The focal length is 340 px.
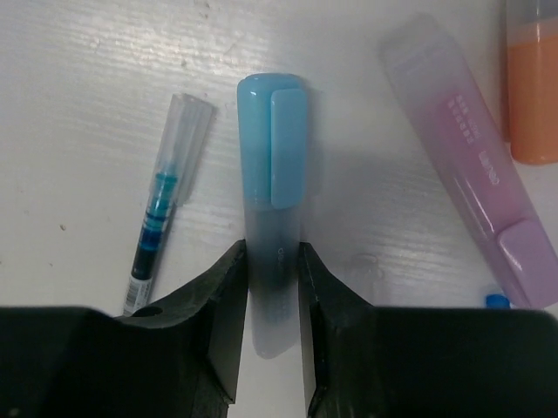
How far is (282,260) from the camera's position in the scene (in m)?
0.136

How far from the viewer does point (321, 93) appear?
0.125 m

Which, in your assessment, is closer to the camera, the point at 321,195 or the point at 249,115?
the point at 249,115

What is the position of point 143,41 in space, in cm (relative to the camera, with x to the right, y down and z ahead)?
(-5.1, -5.9, 12.1)

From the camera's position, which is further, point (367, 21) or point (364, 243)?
point (364, 243)

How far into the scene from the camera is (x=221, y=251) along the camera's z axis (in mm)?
151

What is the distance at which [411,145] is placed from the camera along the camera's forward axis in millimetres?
130

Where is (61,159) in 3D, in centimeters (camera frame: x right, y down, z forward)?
(-9.3, -1.9, 13.9)

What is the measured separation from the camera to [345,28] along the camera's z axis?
117mm

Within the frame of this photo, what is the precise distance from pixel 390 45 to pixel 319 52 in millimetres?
24

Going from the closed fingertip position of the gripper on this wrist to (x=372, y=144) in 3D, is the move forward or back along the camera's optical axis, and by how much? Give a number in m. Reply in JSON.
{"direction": "back", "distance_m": 0.019}

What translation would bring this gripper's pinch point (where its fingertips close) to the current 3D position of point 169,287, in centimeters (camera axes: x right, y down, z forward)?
(-4.9, 1.9, 1.1)

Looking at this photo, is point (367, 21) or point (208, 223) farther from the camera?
point (208, 223)

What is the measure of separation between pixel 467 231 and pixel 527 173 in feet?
0.101

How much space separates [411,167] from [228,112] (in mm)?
73

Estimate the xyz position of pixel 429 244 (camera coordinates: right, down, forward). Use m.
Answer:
(0.060, 0.016, 0.145)

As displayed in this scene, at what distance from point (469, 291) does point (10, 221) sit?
208mm

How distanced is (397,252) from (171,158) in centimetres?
10.1

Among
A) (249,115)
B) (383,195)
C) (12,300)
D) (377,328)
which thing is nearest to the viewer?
(377,328)

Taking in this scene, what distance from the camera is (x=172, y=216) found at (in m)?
0.146

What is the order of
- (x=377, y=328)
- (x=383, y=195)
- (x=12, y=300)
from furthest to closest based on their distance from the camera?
(x=12, y=300) > (x=383, y=195) > (x=377, y=328)

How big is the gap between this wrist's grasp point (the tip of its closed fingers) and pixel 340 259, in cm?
3.0

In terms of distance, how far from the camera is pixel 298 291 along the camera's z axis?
14.4cm

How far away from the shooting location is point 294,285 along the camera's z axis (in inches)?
5.71

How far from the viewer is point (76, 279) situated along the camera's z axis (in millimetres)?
161

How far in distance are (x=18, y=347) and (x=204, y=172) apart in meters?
0.111

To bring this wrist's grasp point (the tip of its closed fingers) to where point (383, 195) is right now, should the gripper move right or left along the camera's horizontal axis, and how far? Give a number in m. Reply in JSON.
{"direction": "right", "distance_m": 0.045}
